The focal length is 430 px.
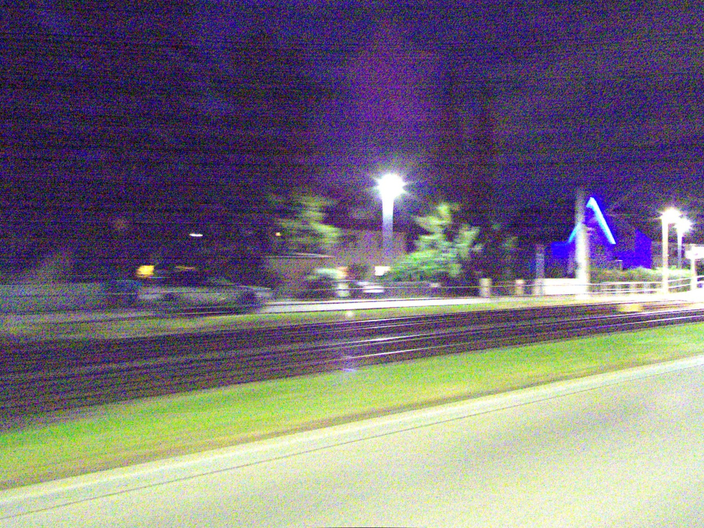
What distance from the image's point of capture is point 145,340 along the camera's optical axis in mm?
10832

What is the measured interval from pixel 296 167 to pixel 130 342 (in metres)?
14.3

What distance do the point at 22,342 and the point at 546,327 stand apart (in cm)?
1258

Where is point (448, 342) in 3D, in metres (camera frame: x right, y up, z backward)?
(2.06, -1.61, -9.19)

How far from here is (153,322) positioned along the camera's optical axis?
12438 millimetres

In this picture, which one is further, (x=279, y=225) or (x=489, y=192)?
(x=489, y=192)

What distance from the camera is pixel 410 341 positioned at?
986 cm

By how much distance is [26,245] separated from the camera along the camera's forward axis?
64.9 ft

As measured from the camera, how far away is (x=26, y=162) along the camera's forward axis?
17.9 metres

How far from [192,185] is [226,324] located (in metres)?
10.1

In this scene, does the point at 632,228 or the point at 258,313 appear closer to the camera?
the point at 258,313

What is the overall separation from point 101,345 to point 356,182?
38.1 metres

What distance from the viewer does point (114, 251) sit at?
867 inches

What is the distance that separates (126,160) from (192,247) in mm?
4997

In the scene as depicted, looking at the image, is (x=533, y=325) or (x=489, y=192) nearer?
(x=533, y=325)

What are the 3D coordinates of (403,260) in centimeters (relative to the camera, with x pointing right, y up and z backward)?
(336, 23, -2800)

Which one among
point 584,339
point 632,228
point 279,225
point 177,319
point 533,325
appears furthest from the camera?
point 632,228

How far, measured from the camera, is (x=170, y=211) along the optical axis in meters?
18.8

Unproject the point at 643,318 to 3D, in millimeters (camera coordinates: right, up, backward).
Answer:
(8907, -1597, -12876)

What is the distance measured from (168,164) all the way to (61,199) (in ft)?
13.7

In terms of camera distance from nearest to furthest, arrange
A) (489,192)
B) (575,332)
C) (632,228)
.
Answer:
(575,332), (489,192), (632,228)

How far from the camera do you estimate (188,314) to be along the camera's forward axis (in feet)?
45.2

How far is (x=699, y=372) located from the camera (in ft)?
19.2
